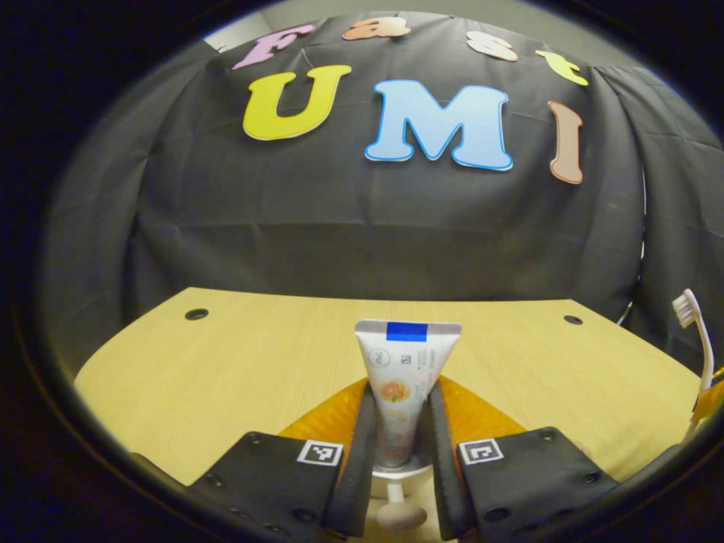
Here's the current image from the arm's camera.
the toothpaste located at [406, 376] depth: 10.0 cm.
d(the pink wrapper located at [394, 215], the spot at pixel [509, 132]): Not in frame.
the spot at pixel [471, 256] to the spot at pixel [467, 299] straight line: 14.2 cm.
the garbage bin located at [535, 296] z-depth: No garbage bin visible.
